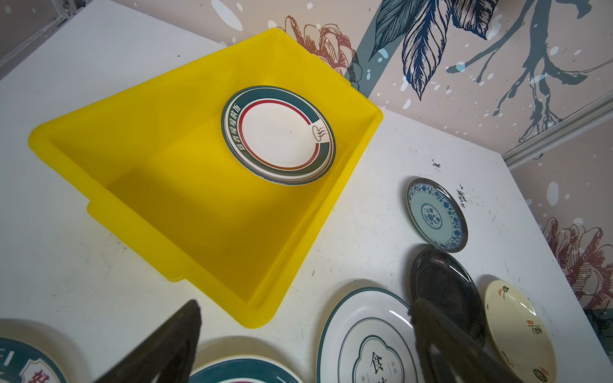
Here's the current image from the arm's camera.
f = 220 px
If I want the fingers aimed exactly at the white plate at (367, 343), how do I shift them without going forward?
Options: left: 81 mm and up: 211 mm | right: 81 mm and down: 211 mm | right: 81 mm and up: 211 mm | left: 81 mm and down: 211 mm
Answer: right: 81 mm and down: 211 mm
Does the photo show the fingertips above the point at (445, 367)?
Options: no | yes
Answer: yes
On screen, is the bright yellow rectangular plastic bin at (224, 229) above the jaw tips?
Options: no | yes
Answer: yes
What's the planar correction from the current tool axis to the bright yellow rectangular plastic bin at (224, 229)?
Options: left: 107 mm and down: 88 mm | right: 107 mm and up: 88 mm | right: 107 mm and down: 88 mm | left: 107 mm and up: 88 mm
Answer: left: 107 mm and down: 88 mm
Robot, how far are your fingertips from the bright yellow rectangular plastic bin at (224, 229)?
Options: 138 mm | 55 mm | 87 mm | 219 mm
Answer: 219 mm
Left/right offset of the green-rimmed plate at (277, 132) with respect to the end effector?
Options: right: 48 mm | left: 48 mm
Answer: left: 48 mm
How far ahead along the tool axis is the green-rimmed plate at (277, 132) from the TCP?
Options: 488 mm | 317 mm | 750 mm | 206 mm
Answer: 317 mm
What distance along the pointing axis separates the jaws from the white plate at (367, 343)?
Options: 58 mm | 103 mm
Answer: 103 mm
